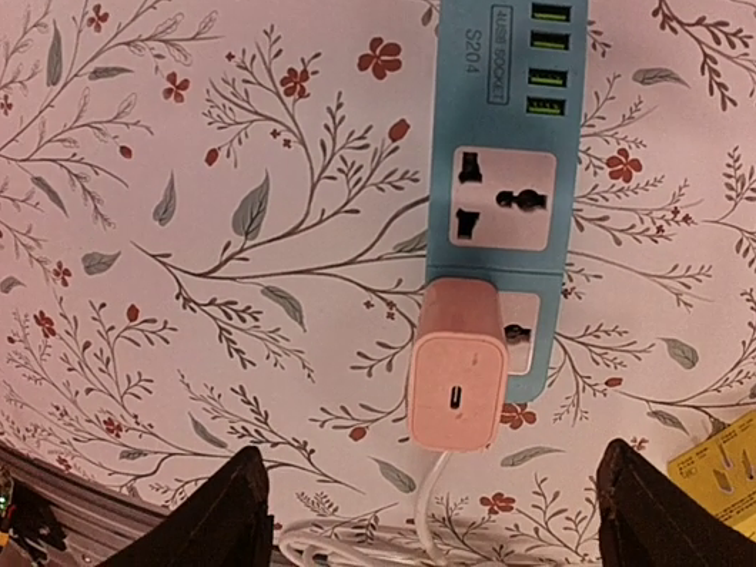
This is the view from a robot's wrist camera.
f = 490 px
Cropping in from just one edge, from which edge, bottom or top, would the plug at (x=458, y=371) survive longer than the blue power strip?
A: top
B: bottom

A

If air were blown at the blue power strip from the photo's middle outward, which way would the blue power strip be pushed, right or left?
A: right
B: left

A

A scanner reads this picture one horizontal line at a time, beginning with the top line. Which of the blue power strip or the plug does it reach first?
A: the blue power strip
B: the plug

A

